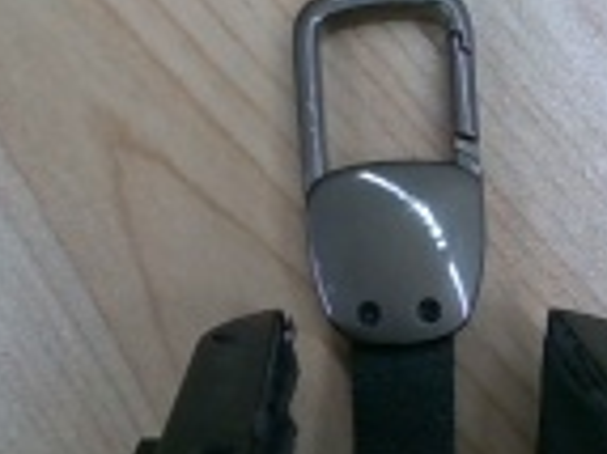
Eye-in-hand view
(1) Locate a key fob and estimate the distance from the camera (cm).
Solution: (405, 277), 10.5cm
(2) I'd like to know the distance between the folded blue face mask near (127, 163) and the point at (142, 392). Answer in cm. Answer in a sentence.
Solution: The camera can't see the folded blue face mask from here.
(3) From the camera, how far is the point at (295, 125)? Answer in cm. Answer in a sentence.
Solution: From the look of it, the point at (295, 125) is 11.7cm from the camera.
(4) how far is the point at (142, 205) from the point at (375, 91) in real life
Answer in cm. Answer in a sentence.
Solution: Measured in 3D, the distance from the point at (375, 91) to the point at (142, 205) is 3.3cm.
